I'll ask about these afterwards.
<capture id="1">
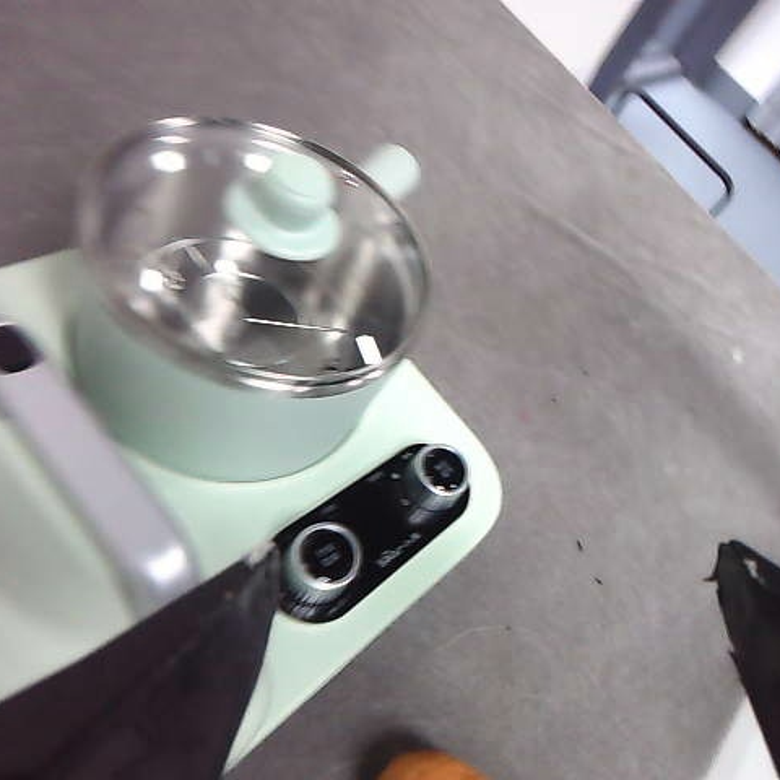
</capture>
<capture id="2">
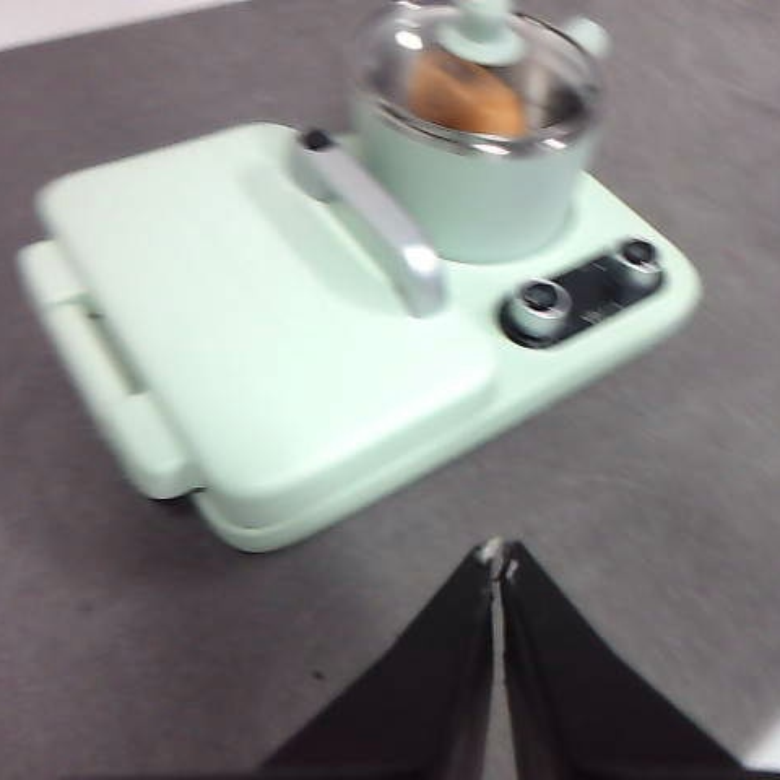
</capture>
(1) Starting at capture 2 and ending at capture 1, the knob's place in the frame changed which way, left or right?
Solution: left
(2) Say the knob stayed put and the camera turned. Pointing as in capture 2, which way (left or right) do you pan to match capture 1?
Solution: right
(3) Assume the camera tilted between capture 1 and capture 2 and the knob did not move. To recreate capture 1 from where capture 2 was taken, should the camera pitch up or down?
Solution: up
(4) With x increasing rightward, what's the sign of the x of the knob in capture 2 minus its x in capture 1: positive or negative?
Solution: positive
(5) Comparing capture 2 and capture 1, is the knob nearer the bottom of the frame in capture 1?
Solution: yes
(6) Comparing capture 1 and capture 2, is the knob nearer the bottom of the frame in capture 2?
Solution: no
